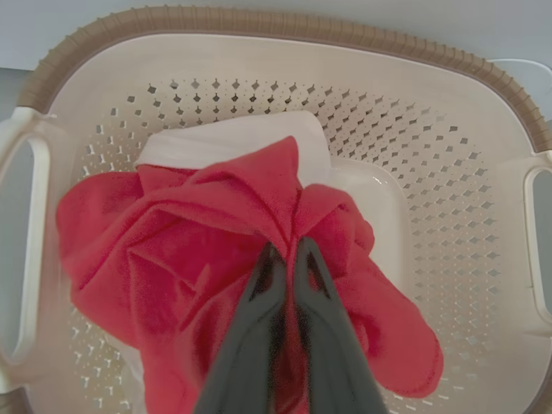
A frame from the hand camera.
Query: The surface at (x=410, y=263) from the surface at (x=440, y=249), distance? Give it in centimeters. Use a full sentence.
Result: In the real scene, the surface at (x=410, y=263) and the surface at (x=440, y=249) are separated by 2.7 centimeters, point to point.
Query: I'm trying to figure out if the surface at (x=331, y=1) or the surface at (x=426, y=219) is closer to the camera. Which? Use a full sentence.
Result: Of the surface at (x=331, y=1) and the surface at (x=426, y=219), the lower depth value goes to the surface at (x=331, y=1).
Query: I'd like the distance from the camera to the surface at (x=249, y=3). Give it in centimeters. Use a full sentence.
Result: Judging by eye, the surface at (x=249, y=3) is 20.6 centimeters from the camera.
